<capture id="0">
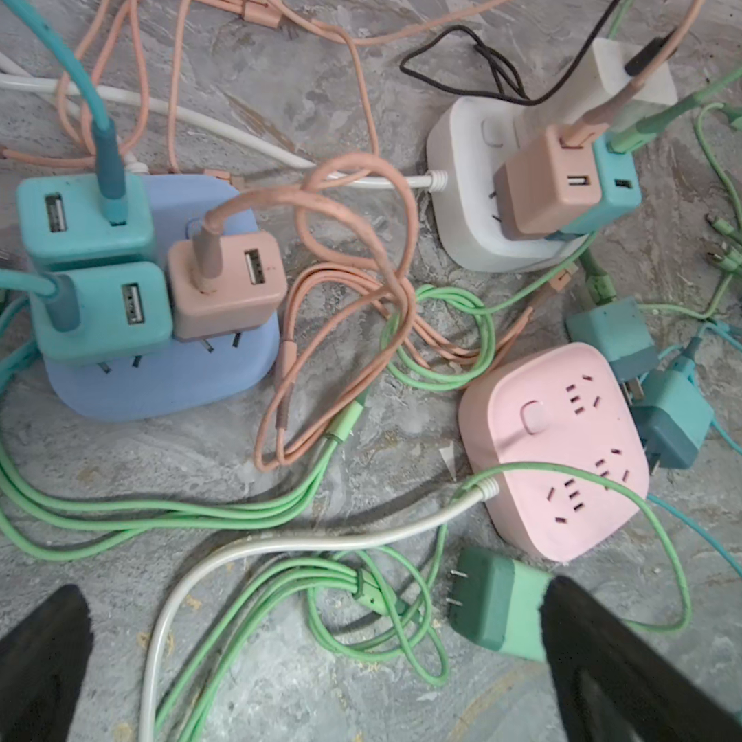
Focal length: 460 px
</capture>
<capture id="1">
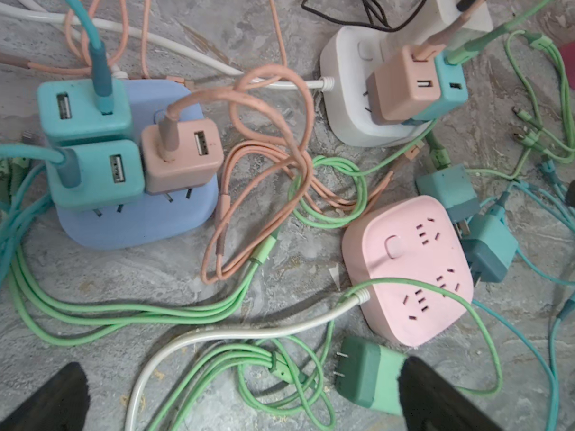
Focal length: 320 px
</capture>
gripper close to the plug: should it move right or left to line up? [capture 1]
left

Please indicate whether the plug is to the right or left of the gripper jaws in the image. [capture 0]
left

